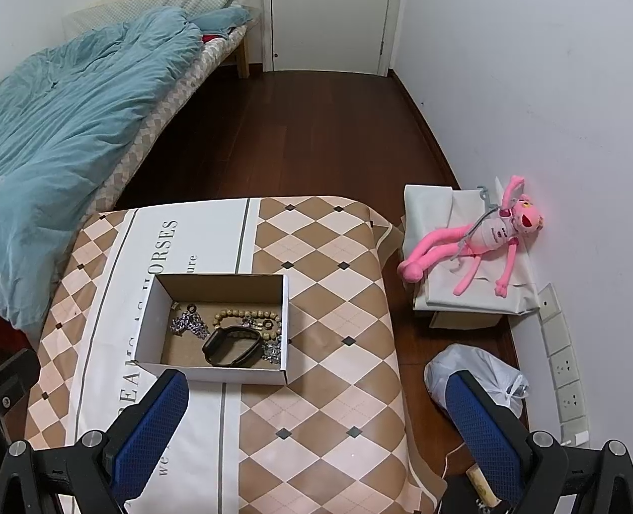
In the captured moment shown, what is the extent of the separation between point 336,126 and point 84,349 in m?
1.519

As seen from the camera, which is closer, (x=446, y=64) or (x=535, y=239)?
(x=535, y=239)

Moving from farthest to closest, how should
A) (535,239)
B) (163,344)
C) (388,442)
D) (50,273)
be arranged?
(535,239)
(50,273)
(163,344)
(388,442)

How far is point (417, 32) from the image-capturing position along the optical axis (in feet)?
4.701

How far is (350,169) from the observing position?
1330mm

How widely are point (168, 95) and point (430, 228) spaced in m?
0.952

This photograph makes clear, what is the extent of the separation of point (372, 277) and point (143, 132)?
74.1 centimetres

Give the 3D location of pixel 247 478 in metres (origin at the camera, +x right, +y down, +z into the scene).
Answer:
(-0.080, 0.254, 0.286)

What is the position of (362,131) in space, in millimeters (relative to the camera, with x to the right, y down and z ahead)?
(241, -670, 1539)

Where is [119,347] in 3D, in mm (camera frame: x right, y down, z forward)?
(-286, 125, 370)

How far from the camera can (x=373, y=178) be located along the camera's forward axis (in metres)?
1.304

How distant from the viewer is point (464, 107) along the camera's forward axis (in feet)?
3.471

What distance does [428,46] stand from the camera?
131.9cm

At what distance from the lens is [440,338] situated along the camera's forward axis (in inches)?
33.62

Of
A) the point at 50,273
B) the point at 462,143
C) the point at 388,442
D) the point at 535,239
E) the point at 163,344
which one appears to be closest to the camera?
the point at 388,442

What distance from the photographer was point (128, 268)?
0.451m

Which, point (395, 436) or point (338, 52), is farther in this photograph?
point (338, 52)

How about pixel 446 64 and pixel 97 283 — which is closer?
pixel 97 283

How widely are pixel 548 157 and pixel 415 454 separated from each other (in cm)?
76.5

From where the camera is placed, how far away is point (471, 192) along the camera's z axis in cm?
91.4

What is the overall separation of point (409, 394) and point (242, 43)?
87.90 inches

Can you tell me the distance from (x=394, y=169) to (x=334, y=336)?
1136 mm

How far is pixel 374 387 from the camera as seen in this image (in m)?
0.356
